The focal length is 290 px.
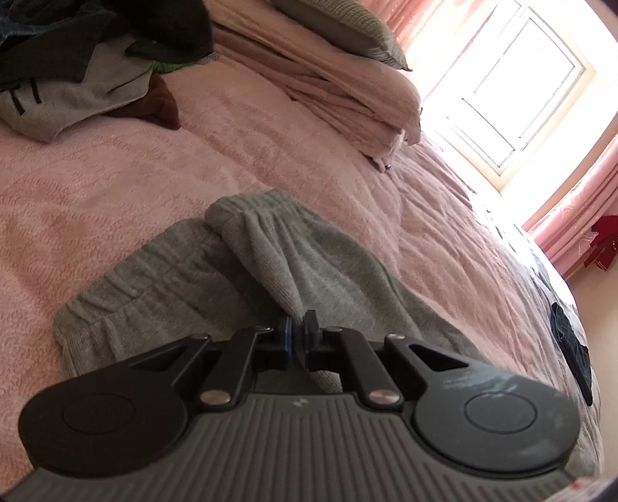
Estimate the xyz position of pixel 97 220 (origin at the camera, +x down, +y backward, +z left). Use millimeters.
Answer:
(-17, -168, 146)

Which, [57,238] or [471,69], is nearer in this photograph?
[57,238]

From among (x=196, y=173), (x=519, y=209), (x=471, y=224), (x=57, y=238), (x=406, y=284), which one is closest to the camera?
(x=57, y=238)

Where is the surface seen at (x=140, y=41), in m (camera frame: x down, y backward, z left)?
(-0.279, -0.274, 0.221)

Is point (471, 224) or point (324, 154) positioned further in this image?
point (471, 224)

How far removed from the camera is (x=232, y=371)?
71 mm

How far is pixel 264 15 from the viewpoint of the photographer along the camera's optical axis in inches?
22.17

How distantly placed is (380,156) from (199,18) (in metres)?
0.433

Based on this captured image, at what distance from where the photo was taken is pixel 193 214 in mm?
225

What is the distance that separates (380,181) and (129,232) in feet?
1.450

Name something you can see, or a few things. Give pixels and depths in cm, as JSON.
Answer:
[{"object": "grey pillow", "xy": [340, 27], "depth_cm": 53.3}, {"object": "bed", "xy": [115, 185], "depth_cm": 20.1}]

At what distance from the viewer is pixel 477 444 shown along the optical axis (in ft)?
0.128

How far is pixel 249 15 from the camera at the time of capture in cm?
55.7

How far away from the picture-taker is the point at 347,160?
1.593 ft

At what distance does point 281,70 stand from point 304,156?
1.040ft

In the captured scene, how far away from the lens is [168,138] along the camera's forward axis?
29.0 centimetres

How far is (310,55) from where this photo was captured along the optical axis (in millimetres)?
556

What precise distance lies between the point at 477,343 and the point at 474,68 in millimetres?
2600
